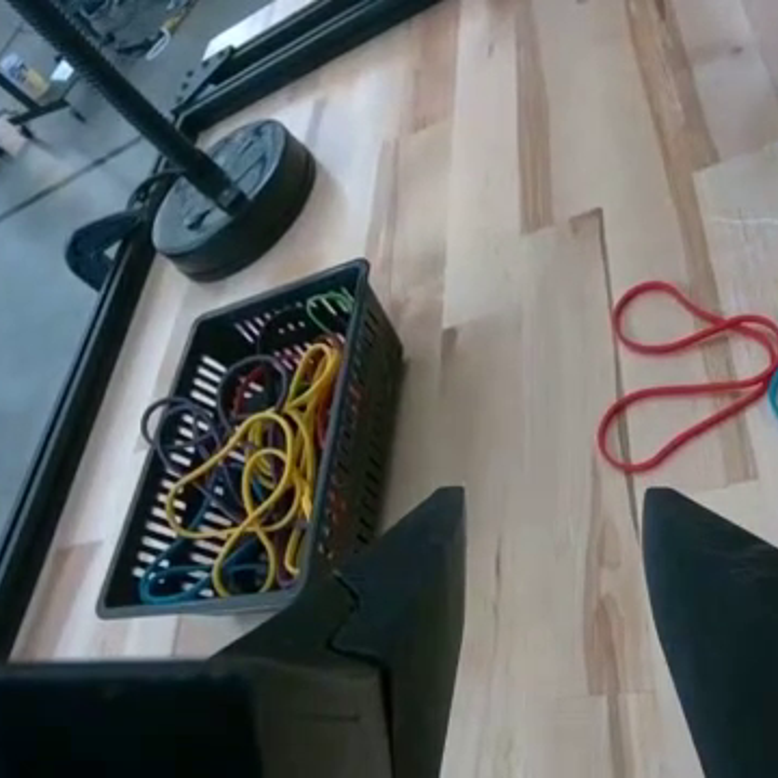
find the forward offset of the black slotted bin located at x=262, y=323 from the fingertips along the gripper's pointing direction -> 244 mm
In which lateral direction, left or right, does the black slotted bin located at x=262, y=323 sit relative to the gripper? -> left
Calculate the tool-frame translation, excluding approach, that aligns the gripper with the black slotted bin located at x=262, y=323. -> 126 mm to the left, then 30 mm down
